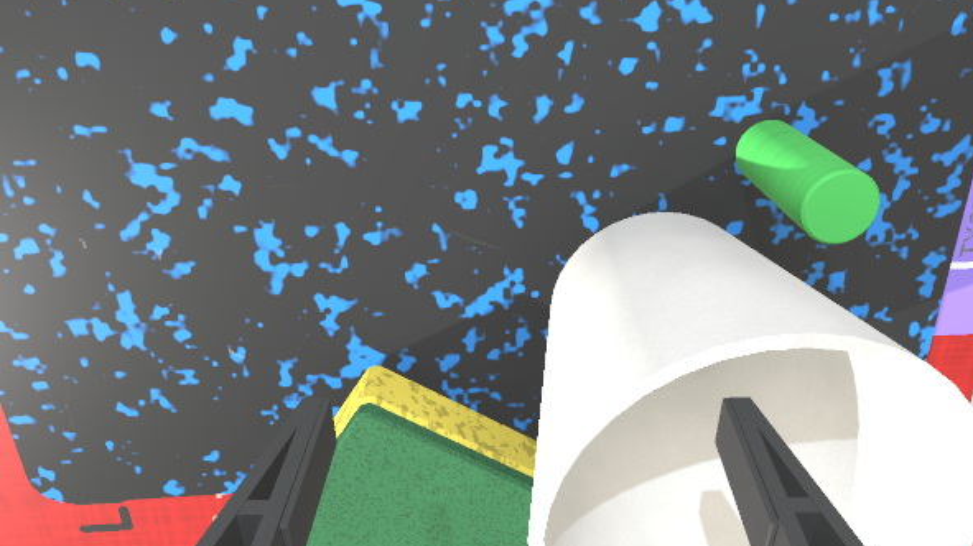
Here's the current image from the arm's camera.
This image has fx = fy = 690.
Question: how far left right up down to get on the sponge @ (420, 500)
(in meters) Round it. Return JSON. Use signs: + is right and up.
Answer: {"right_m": -0.03, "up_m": -0.09}

Question: Work out how the tool tip must move in its own frame to touch pixel (369, 74). (in meters) Round it. Return JSON. Positive means right and up and forward.
Answer: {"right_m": -0.04, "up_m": 0.03, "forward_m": 0.09}

Question: what in-plane offset gets the end effector aligned with the cup @ (662, 451) in the wrist cam view
(in meters) Round it. Return JSON. Use signs: + is right and up.
Answer: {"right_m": 0.04, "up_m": -0.07}

Question: How far laterally do the gripper fingers have to travel to be aligned with the cylinder @ (809, 181), in meters? Round it. Return JSON. Positive means right.
Answer: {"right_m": 0.07}

Question: How far must the jaws travel forward to reach the level of the cylinder @ (809, 181), in meters? Round it. Return JSON.
Answer: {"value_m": 0.06}

